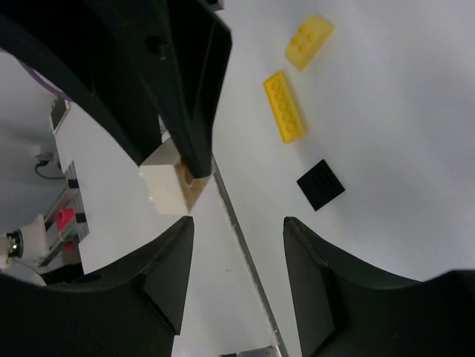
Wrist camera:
Prompt: If the picture were mirrored horizontally, on which side of the cream brick seen at (x=167, y=187) would the yellow legos show up, left or right?
A) right
B) left
Response: B)

Prompt: For a person standing where the camera is and facing the same way, which hand, right or left, is farther from the black plate seen at (x=320, y=184)?
A) left
B) right
Response: A)

Prompt: Fill the blank with right or left so the sentence is incorrect for the camera view: 'The gripper is not to the ___ of the yellow legos.'
A) right
B) left
Response: B)

Prompt: Would the cream brick seen at (x=167, y=187) need a longer hook than the yellow legos to pull it in to the camera?
A) yes
B) no
Response: B)

Prompt: Is the black plate seen at (x=320, y=184) lost if only the right half of the frame is kept?
A) no
B) yes
Response: A)

Prompt: Flicking between left and right images of a stereo camera here, which would appear to jump less: the yellow legos or the cream brick seen at (x=167, y=187)?
A) the cream brick
B) the yellow legos
Response: B)

